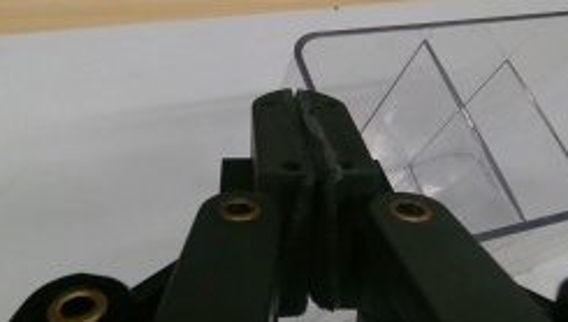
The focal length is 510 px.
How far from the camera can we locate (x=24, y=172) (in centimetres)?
20.0

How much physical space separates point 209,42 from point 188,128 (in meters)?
0.05

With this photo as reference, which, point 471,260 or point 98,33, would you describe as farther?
point 98,33

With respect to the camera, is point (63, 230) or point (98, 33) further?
point (98, 33)

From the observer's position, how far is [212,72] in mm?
245

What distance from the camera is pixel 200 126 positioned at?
22.9 centimetres

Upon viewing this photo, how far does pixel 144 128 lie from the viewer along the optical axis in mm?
222

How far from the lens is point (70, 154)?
0.684 ft

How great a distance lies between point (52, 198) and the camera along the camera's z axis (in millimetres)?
198

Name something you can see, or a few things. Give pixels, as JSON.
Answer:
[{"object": "organizer", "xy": [513, 116]}]

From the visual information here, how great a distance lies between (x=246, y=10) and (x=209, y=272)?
25.5 cm

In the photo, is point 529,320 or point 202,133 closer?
point 529,320

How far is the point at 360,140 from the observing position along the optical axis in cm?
9.4

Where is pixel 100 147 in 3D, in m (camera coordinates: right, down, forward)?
(-0.079, -0.006, 0.213)

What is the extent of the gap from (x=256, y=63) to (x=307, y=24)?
4.3 cm

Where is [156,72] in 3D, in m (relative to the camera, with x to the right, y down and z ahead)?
(-0.062, -0.042, 0.237)

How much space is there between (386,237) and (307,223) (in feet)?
0.06

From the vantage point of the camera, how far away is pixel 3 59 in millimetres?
222
